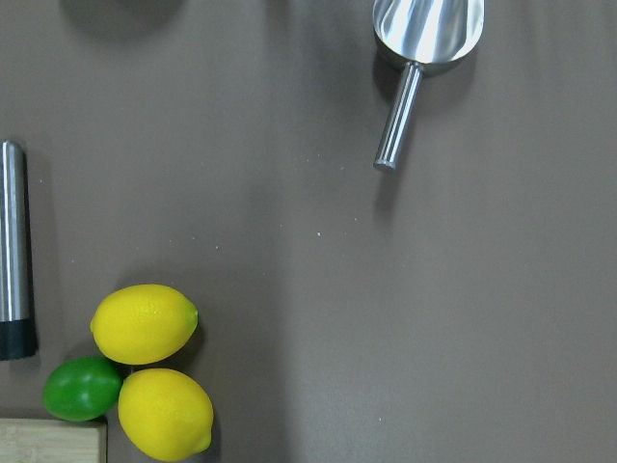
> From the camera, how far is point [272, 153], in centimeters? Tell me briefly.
Point [272, 153] sits about 42.5 centimetres away.
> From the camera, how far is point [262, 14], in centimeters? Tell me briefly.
Point [262, 14] sits about 43.6 centimetres away.
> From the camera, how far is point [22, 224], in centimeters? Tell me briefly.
Point [22, 224] sits about 42.5 centimetres away.
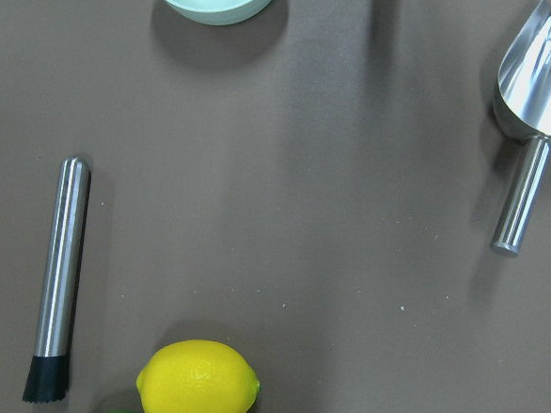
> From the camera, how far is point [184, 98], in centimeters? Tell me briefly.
Point [184, 98] sits about 40.7 centimetres away.
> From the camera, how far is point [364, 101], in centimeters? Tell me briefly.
Point [364, 101] sits about 38.9 centimetres away.
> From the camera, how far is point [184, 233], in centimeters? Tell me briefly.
Point [184, 233] sits about 38.5 centimetres away.
